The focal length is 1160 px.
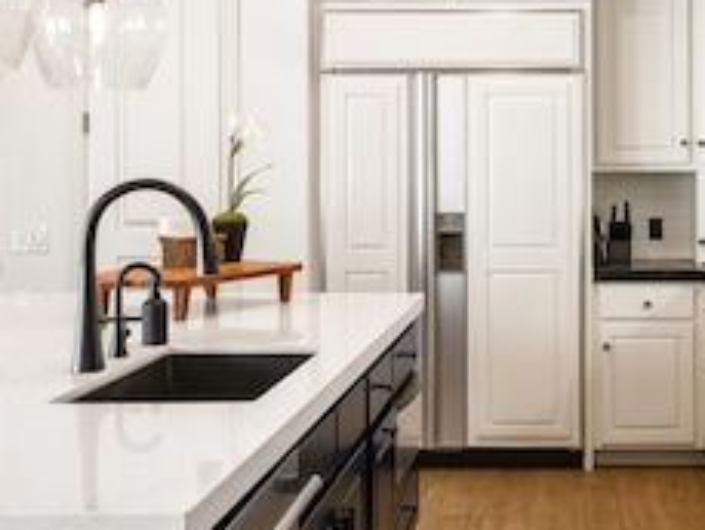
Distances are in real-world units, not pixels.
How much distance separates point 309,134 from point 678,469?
7.32 ft

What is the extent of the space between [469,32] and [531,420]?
1.76 metres

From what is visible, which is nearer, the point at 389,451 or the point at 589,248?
the point at 389,451

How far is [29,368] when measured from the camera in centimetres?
267

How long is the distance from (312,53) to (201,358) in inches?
99.6

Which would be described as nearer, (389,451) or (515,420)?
(389,451)

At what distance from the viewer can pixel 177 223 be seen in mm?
3889

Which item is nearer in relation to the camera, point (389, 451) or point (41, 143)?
point (389, 451)

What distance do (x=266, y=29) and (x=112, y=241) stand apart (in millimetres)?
1149

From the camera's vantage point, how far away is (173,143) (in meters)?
5.27

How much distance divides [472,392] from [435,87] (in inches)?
54.2

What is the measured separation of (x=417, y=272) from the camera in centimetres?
522

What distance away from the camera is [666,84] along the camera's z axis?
5316mm

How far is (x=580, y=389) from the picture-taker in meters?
5.20

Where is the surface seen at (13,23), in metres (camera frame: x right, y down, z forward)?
(-0.76, -0.56, 2.81)

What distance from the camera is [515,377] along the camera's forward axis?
5231 mm

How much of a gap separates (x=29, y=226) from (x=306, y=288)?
1.23 metres

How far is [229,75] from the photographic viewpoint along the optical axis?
5.20 metres

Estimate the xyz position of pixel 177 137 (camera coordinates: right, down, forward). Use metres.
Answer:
(-0.74, -0.56, 5.27)

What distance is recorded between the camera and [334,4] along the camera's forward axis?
5204 millimetres

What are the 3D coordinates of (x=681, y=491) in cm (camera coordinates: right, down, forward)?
(138, 96, 482)
